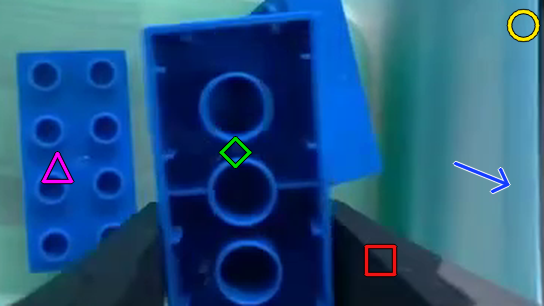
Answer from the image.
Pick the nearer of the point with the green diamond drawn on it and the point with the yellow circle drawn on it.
the point with the green diamond drawn on it

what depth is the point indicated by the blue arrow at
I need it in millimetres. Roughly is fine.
153 mm

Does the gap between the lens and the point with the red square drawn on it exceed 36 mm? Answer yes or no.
yes

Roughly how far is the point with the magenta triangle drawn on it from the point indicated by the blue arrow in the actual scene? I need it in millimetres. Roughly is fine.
133 mm

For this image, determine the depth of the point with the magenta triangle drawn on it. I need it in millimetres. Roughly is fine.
135 mm

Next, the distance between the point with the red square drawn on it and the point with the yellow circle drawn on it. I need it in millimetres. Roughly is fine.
105 mm

